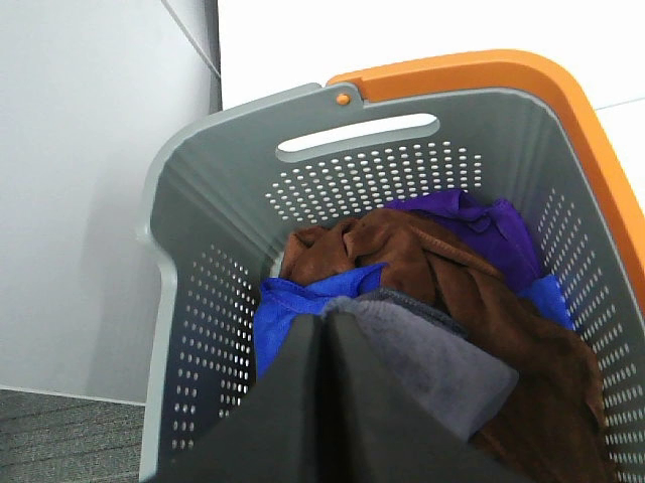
* **closest between pixel (124, 65) and pixel (30, 156):** Pixel (30, 156)
* **nearest to cam (pixel (66, 127)|pixel (37, 399)):** Pixel (66, 127)
* **pixel (370, 194) vs pixel (126, 408) closest:** Pixel (370, 194)
